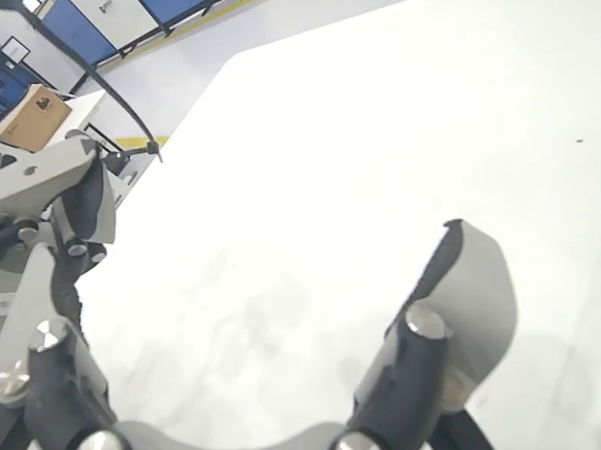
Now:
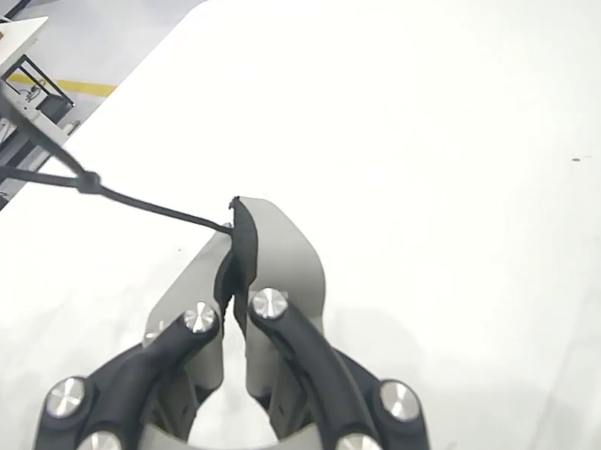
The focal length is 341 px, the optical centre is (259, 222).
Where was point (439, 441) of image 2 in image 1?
[474, 398]
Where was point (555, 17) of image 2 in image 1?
[547, 17]
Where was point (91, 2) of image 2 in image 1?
[138, 68]
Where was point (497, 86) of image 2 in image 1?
[498, 87]
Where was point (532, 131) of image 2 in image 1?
[534, 122]
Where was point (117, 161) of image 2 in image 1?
[176, 199]
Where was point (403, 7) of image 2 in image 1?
[408, 32]
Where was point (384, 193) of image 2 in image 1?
[405, 194]
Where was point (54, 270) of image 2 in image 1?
[135, 295]
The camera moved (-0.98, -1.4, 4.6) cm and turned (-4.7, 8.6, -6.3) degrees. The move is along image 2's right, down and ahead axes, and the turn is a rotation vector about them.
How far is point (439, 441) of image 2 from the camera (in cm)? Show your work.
Same point in image 1: (474, 398)
Lens distortion: small
With the camera's turn undone = (474, 398) rotated by (4.7, -8.6, 6.3) degrees = (386, 370)
Disparity in y = 370 - 441 = -71 px
Pixels from centre = 370 - 222 = 148 px
Depth = (focal length · move down - pixels from centre · move ahead) / disparity = (341 · (-1.4) - 148 · 4.6) / (-71) = (-477.4 - 680.8) / (-71) = -1158.2 / (-71) = 16.3 cm
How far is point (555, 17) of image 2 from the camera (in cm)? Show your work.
Same point in image 1: (547, 17)
Lens distortion: small
With the camera's turn undone = (547, 17) rotated by (4.7, -8.6, 6.3) degrees = (499, 32)
Disparity in x = 499 - 555 = -56 px
Pixels from centre = 499 - 259 = 240 px
Depth = (focal length · move right - pixels from centre · move ahead) / disparity = (341 · (-0.98) - 240 · 4.6) / (-56) = (-334.18 - 1104) / (-56) = -1438.18 / (-56) = 25.7 cm
